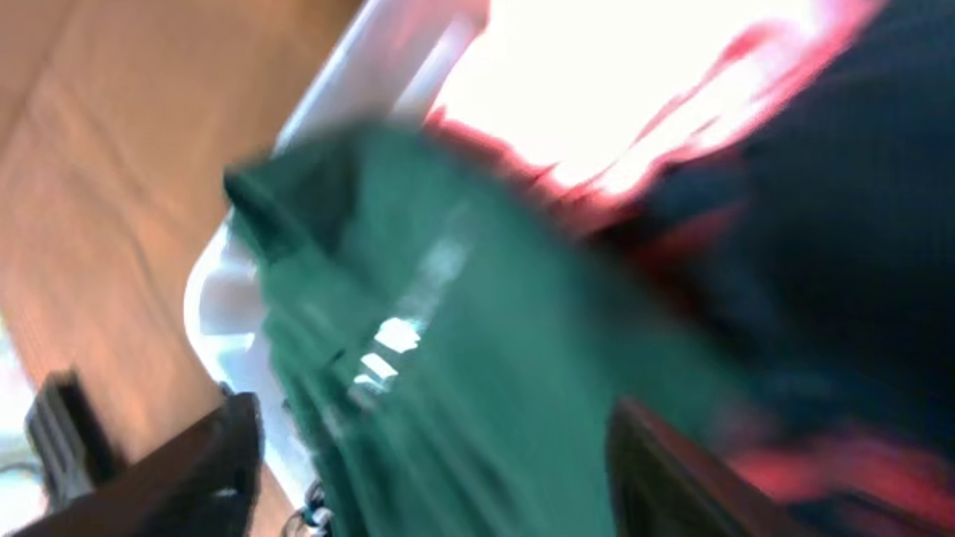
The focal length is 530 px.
[request] In the gripper's frame of reference, is the pink garment located at (641, 54) up or down from the jaws' axis, and how much?
[reply] up by 57 millimetres
[request] Distance the end effector must still advance to draw level with the cloth located at (465, 337)?
[reply] approx. 69 millimetres
[request] Does the pink garment located at (641, 54) appear on the right-hand side relative to the gripper? (Y/N)
[reply] Y
[request] Is my end effector aligned on the cloth located at (465, 337) inside 10 millimetres? (Y/N)
[reply] N
[request] Would the pink garment located at (641, 54) remain out ahead of the end effector after it moves 90 millimetres forward? (Y/N)
[reply] Y
